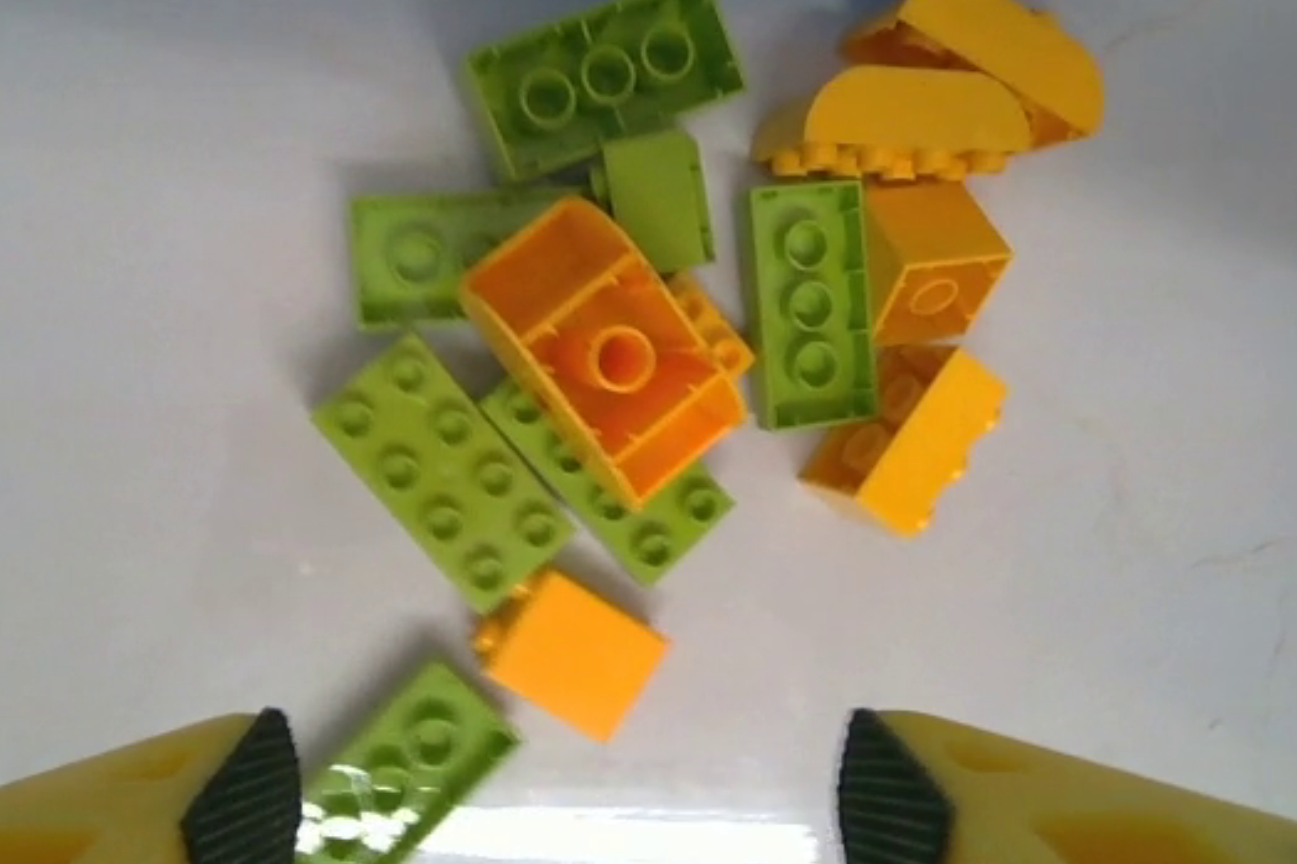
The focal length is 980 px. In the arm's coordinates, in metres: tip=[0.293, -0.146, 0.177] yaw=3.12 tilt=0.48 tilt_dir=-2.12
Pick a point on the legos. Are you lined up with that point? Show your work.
Legos: pixel (612, 337)
Going straight down, the gripper lands at: (415, 526)
Offset right in the picture ≈ 0.037 m
Offset up in the picture ≈ 0.043 m
Picture right, in the arm's axes = (cos(yaw), sin(yaw)) = (cos(3.12), sin(3.12)) = (-1.000, 0.022)
Picture up, in the arm's axes = (-sin(yaw), cos(yaw)) = (-0.022, -1.000)
Move = offset right × picture right + offset up × picture up = 0.037 × (-1.000, 0.022) + 0.043 × (-0.022, -1.000) = (-0.038, -0.042) m
Target = tip + move = (0.293, -0.146) + (-0.038, -0.042) = (0.255, -0.188) m
Distance to move = √((-0.038)² + (-0.042)²) = 0.057 m
Lined up (within 0.02 m)? 0.057 ≥ 0.02, so no
